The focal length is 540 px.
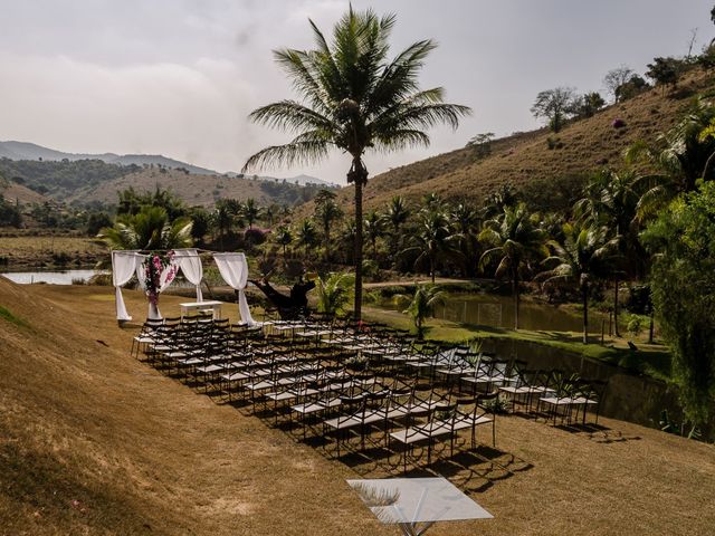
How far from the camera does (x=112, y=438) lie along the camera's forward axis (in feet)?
25.3

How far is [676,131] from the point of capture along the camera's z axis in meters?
20.1

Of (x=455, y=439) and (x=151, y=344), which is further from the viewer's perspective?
(x=151, y=344)

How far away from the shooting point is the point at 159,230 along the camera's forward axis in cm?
3038

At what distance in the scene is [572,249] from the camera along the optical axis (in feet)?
82.4

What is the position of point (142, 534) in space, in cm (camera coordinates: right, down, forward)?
(-216, 268, 541)

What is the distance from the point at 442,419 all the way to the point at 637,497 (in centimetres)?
325

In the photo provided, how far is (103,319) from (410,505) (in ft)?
62.4

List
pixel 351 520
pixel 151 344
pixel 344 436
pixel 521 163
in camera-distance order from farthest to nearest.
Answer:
pixel 521 163, pixel 151 344, pixel 344 436, pixel 351 520

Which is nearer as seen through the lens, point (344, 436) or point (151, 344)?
point (344, 436)

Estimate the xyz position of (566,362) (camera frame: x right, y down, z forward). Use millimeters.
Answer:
(8019, 3614, 20562)

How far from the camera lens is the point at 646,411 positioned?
15648mm

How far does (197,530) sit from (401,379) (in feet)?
28.6

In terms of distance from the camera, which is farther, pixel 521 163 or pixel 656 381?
pixel 521 163

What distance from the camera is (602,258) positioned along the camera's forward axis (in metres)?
24.3

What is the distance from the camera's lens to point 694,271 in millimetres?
12531

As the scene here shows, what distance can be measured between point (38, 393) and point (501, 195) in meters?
46.0

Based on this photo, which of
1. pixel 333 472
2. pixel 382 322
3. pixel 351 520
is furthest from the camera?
pixel 382 322

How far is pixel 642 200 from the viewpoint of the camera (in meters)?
19.7

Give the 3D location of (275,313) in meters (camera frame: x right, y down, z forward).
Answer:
(-3.95, 2.18, 25.83)

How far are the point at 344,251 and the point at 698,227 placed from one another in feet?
153

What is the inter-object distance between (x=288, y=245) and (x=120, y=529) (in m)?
59.4

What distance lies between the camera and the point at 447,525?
22.8 ft
